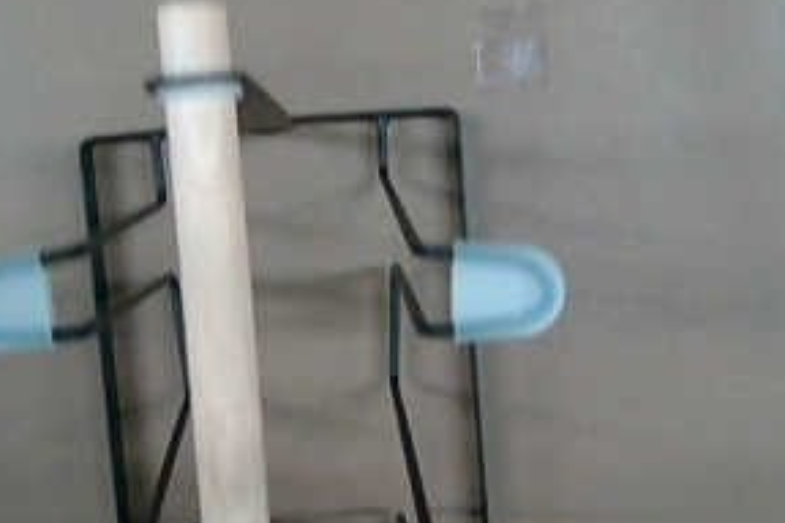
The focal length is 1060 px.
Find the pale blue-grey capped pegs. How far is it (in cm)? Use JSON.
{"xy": [505, 290], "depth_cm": 22.8}
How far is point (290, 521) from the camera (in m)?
0.380
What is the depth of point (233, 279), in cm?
19.7
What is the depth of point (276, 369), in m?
0.376
